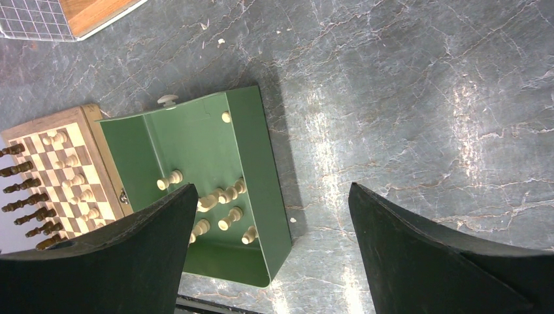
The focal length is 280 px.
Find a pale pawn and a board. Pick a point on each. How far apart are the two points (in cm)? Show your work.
Pale pawn: pixel (235, 212), depth ~ 33.8 cm
Board: pixel (85, 145), depth ~ 40.8 cm
Offset in the image plane ~ 24.4 cm
Depth offset = 40.8 - 33.8 = 7.0 cm
Distance = sqrt(offset in the image plane**2 + depth offset**2) = sqrt(24.4**2 + 7.0**2) = 25.4 cm
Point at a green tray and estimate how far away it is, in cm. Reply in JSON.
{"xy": [178, 137], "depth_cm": 35.2}
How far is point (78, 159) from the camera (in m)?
0.43
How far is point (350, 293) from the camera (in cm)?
31.2
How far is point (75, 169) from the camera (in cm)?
44.3
